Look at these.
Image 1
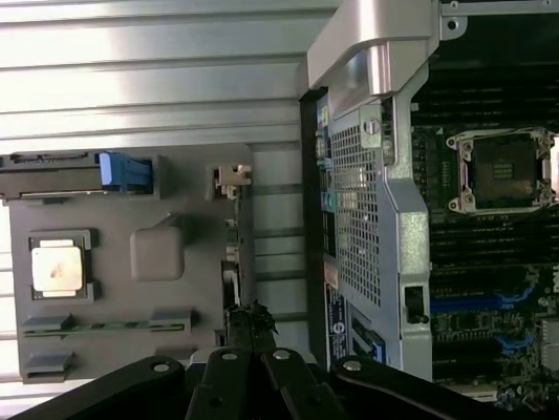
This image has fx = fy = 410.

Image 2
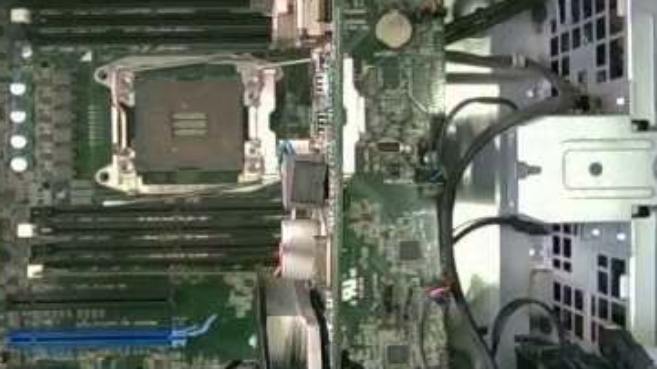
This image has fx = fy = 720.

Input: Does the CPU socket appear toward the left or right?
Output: Left
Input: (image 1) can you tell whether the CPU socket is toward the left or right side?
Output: Right
